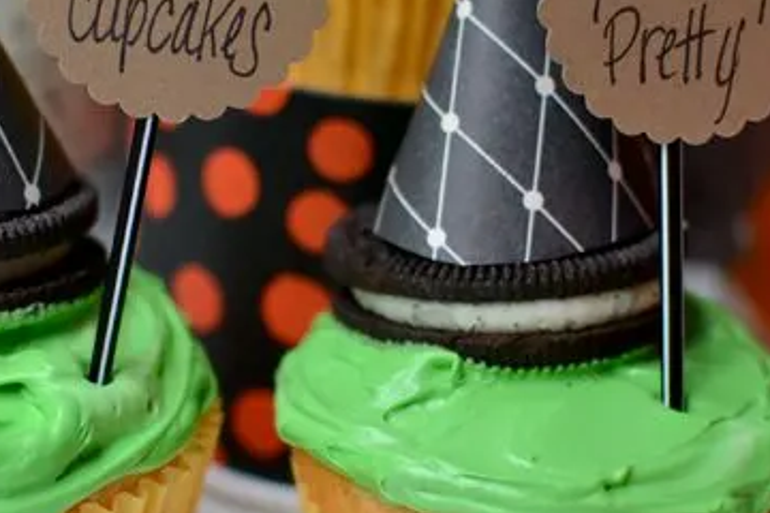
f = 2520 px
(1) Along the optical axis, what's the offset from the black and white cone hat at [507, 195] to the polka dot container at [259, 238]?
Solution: 0.066 m
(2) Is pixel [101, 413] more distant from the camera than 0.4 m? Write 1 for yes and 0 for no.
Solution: 0
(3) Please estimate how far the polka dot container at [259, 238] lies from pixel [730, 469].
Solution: 0.098 m
